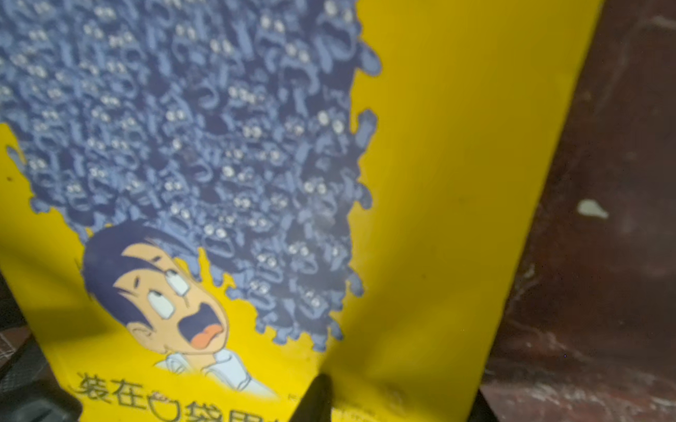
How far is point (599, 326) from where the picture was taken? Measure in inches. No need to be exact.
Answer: The camera sees point (599, 326) at a depth of 3 in.
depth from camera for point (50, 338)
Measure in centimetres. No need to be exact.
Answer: The range from the camera to point (50, 338) is 14 cm.
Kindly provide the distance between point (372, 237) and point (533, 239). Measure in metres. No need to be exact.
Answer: As the crow flies, point (372, 237) to point (533, 239) is 0.03 m.
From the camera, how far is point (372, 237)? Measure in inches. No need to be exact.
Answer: Point (372, 237) appears at a camera distance of 3 in.
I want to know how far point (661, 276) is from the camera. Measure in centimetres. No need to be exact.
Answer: The camera is separated from point (661, 276) by 6 cm.
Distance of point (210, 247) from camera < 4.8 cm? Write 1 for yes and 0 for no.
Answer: 0
